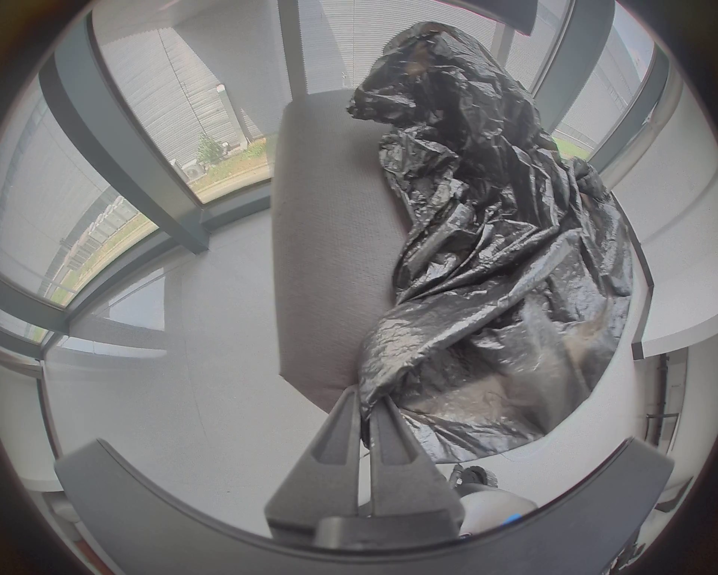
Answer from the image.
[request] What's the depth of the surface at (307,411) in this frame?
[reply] I'd estimate 45.8 cm.
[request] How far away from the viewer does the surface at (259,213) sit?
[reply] 64.4 cm or so.
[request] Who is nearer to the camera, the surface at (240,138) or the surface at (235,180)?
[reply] Closer: the surface at (240,138)
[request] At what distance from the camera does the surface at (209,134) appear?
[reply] About 36.9 cm from the camera.
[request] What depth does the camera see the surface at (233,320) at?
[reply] The surface at (233,320) sits about 52.3 cm away.
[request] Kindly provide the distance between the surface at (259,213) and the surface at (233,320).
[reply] My estimate is 39.3 cm.
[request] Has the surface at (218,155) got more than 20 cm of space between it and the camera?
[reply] Yep.
